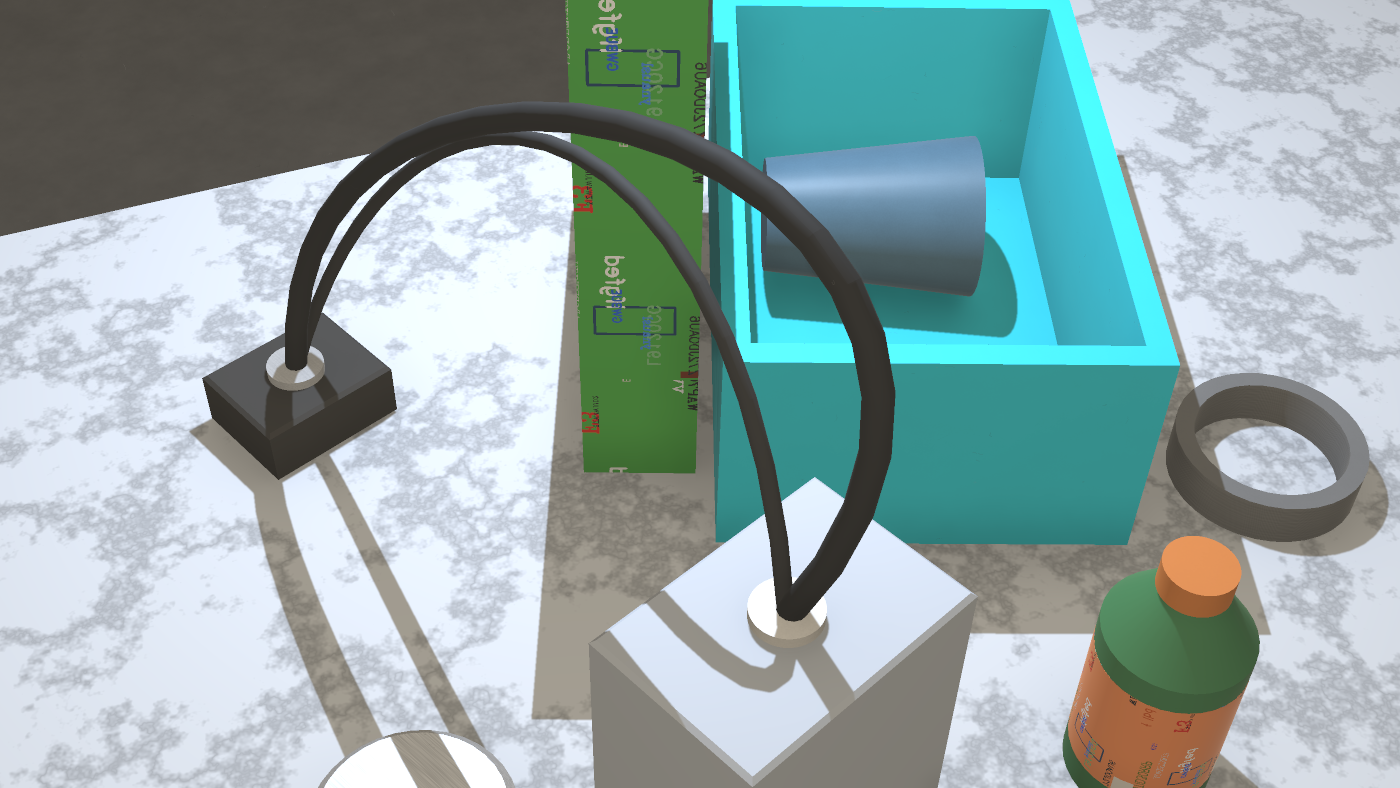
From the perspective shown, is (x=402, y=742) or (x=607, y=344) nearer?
(x=402, y=742)

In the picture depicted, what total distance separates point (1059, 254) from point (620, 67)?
0.332 m

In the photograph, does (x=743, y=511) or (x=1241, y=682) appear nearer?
(x=1241, y=682)

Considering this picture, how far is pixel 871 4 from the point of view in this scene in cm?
96.0

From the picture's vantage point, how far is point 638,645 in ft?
2.013

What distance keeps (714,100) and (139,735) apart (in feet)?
1.395

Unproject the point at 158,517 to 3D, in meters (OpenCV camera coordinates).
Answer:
(-0.263, 0.060, 0.839)

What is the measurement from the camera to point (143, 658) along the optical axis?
779 millimetres

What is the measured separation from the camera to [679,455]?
857mm

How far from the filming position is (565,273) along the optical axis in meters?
0.975

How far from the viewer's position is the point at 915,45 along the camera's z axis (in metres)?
0.976

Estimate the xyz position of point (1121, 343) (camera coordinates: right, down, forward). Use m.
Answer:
(0.196, -0.024, 0.805)

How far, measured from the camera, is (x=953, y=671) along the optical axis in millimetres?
660

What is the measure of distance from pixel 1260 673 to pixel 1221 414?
0.163 meters

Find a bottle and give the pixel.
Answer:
(1163,673)

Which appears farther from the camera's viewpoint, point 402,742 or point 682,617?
point 402,742

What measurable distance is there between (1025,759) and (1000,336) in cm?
27.0

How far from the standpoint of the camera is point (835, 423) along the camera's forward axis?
778mm
